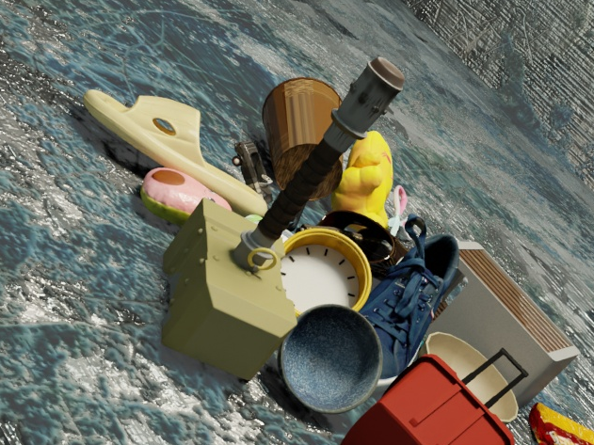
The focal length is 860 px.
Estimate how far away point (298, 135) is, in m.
1.25
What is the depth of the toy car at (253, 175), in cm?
117.8
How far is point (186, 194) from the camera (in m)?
0.98
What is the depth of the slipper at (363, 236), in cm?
122.9
